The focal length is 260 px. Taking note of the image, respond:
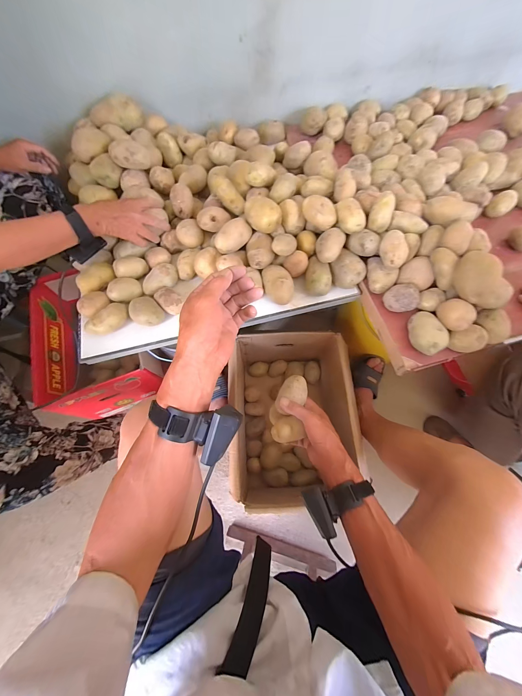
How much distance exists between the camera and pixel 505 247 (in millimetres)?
599

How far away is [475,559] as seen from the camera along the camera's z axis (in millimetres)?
334

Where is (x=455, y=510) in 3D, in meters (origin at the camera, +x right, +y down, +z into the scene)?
(0.271, 0.227, 0.359)

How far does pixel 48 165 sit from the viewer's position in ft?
2.034

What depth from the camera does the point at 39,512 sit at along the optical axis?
746 mm

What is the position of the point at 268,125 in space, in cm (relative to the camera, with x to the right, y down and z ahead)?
(1.9, -60.5, 69.8)

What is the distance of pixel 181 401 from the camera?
0.958ft

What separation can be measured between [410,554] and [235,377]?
1.481ft

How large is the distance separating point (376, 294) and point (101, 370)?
0.841 metres

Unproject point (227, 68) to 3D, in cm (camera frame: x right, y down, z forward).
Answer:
(-8.0, -65.9, 60.6)

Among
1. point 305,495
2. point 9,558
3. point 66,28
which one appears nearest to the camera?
point 305,495

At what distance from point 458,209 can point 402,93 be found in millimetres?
604

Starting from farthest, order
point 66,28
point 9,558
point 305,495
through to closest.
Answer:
point 9,558, point 66,28, point 305,495

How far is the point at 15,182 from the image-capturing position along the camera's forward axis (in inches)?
23.84

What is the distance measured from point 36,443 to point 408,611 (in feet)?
2.100

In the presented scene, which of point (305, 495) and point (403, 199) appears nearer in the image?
point (305, 495)

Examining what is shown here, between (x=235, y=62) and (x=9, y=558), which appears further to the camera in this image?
(x=9, y=558)

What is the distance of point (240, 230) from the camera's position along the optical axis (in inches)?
19.93

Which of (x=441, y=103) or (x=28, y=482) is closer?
(x=28, y=482)

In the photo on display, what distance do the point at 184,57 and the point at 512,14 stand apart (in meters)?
0.870

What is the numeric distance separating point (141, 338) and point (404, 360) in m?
0.524

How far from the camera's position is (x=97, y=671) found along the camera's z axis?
0.195 meters

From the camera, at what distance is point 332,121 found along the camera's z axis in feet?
2.295
